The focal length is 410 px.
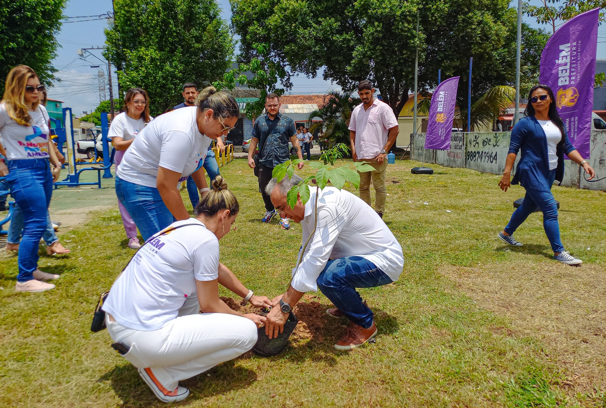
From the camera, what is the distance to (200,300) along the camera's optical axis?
7.92ft

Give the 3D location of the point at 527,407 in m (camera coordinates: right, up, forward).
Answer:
(1.27, -1.16, 2.30)

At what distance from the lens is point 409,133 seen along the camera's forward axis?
43.4m

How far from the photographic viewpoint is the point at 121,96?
25344 mm

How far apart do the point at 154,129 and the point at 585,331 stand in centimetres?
353

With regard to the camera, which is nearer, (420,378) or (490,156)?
(420,378)

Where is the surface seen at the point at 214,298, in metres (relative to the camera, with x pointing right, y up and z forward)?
(-0.53, -0.57, 2.43)

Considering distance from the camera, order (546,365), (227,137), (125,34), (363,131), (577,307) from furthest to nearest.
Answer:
1. (227,137)
2. (125,34)
3. (363,131)
4. (577,307)
5. (546,365)

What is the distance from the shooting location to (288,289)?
2682 millimetres

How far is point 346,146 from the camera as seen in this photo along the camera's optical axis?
3.55 m

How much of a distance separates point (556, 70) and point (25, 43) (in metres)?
22.3

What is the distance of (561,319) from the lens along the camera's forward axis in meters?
3.27

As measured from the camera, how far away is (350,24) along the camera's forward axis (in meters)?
22.5

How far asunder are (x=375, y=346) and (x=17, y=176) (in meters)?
3.53

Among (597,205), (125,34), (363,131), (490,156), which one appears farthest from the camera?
(125,34)

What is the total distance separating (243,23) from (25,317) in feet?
81.3

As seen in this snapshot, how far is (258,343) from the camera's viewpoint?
2.87 m

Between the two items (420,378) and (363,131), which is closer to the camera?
(420,378)

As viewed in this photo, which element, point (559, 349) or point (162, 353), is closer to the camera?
point (162, 353)

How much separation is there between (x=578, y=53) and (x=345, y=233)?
6.83 metres

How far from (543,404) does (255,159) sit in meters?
5.37

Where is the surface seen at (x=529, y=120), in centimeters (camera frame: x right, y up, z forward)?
(263, 97, 471)

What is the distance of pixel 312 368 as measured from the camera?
2.75 meters
